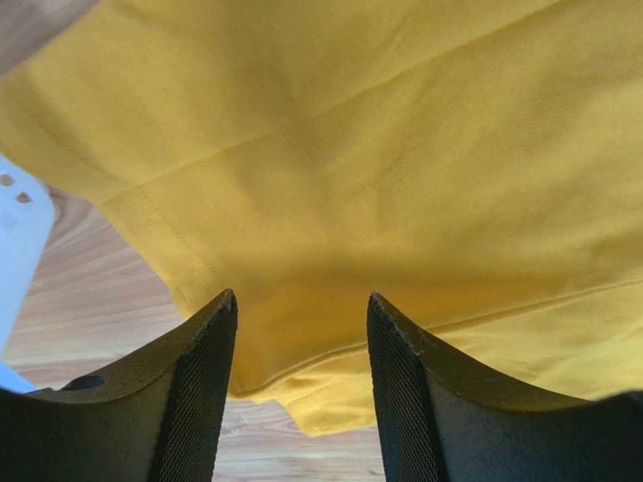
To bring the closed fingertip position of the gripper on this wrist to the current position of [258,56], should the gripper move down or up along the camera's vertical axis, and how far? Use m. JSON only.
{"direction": "up", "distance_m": 0.078}

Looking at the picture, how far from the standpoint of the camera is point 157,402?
6.6cm

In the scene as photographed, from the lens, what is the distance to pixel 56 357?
0.28 metres

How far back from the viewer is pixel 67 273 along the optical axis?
22.3 centimetres

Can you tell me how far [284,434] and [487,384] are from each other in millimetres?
267

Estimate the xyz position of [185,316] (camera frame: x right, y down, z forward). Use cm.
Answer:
(-7.0, 3.9, 22.0)

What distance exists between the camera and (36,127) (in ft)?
0.53

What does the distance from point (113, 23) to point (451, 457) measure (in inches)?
5.94

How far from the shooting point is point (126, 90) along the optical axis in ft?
0.49

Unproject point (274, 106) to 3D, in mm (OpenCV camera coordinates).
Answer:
(-16, -44, 144)

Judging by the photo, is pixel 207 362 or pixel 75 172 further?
pixel 75 172

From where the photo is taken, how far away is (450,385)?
0.243 feet

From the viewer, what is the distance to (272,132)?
5.87 inches

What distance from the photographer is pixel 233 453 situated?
343 millimetres

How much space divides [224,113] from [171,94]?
19 mm

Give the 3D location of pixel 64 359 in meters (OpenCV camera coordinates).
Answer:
(-0.172, 0.079, 0.281)

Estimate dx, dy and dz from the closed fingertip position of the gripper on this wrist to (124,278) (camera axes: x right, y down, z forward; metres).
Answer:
(-0.095, -0.001, 0.071)

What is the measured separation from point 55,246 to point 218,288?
8.7cm

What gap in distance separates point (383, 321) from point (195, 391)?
5.2 centimetres

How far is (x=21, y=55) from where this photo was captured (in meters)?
0.15

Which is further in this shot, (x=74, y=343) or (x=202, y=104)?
(x=74, y=343)

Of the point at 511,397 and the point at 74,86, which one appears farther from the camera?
the point at 74,86

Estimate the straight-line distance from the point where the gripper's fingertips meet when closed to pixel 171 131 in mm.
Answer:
78

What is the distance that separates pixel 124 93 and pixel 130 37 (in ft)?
0.07

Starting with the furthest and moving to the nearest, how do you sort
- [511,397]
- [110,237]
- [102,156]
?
1. [110,237]
2. [102,156]
3. [511,397]

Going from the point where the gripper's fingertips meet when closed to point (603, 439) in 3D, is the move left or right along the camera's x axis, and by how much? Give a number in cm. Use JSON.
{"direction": "right", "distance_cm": 3.1}

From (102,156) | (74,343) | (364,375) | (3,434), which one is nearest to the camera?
(3,434)
